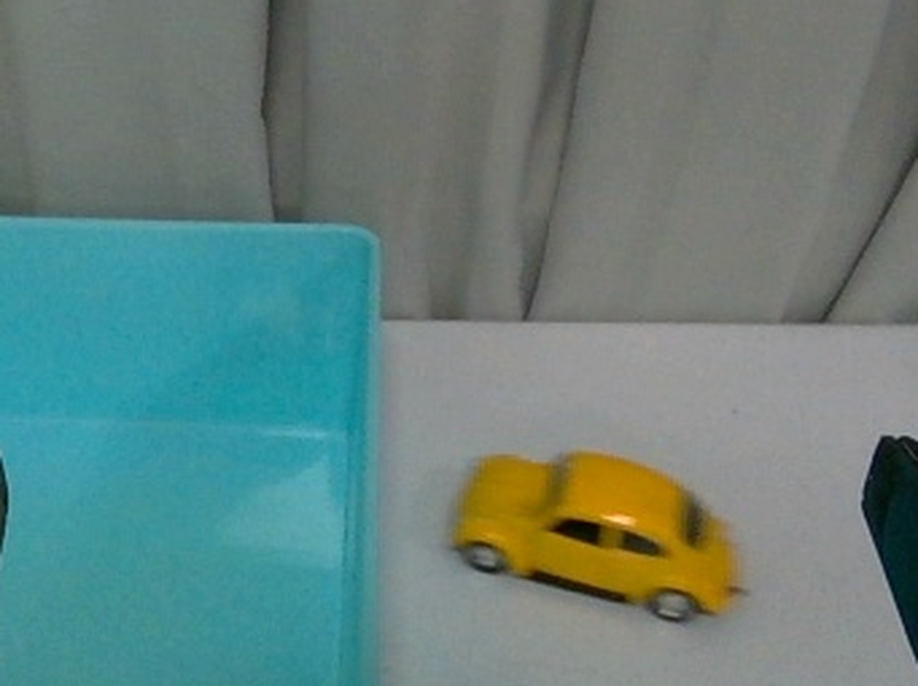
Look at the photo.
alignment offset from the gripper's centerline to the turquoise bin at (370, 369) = 0.3 inches right, 6.1 inches down
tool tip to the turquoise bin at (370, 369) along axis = 8.3 inches
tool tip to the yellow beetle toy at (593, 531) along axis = 8.5 inches
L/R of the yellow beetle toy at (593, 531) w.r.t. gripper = right
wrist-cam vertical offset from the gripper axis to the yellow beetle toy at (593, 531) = 9.3 inches down
